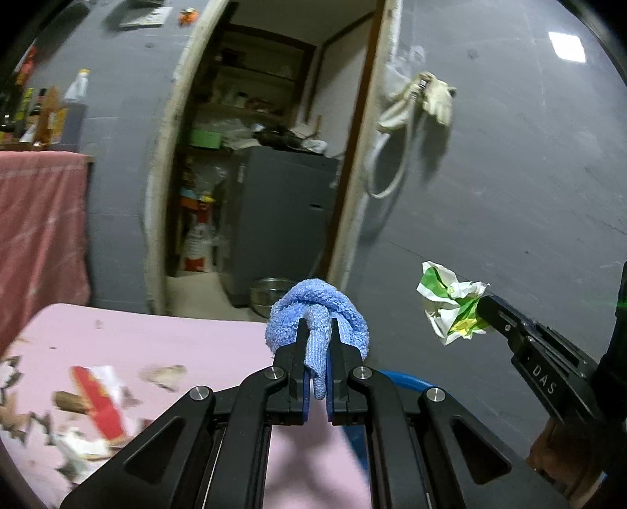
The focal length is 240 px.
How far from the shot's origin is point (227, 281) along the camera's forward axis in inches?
50.58

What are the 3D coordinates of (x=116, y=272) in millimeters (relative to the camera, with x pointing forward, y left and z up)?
(576, 634, -26)

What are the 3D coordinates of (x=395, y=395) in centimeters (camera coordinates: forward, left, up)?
(6.1, -2.4, -3.9)

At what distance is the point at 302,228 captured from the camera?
1.260 metres

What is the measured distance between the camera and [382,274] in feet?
3.080

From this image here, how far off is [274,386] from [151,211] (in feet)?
2.394

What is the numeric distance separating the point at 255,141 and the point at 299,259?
91.6 centimetres

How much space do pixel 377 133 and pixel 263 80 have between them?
5.014 feet

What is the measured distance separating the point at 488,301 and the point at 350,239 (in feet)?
2.659

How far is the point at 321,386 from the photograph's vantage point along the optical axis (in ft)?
0.292

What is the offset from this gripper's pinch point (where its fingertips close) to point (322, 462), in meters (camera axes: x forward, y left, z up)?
(0.034, -0.007, -0.147)

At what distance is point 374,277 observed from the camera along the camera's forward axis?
977 millimetres

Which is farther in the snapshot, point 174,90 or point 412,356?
point 412,356

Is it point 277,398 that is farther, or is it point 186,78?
point 186,78

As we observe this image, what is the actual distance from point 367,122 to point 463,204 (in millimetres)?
489

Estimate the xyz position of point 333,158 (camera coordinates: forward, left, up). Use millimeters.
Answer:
(1225, -100, 579)

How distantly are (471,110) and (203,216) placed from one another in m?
1.608

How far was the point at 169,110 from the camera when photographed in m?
0.498

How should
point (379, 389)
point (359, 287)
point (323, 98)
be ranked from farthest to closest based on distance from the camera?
point (323, 98) > point (359, 287) > point (379, 389)

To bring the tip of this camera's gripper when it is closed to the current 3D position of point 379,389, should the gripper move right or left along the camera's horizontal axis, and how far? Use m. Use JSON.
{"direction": "right", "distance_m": 0.020}

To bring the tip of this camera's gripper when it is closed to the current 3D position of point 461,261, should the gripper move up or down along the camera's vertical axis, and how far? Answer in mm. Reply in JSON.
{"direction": "up", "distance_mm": 44}

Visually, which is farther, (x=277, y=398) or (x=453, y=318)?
(x=453, y=318)

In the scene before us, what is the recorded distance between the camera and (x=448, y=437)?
0.137 feet

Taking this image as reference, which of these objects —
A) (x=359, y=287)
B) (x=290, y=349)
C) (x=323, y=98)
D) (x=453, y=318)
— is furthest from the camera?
(x=323, y=98)

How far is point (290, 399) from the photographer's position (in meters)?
0.066

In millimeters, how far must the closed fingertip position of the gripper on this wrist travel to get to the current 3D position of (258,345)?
223

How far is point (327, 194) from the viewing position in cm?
126.4
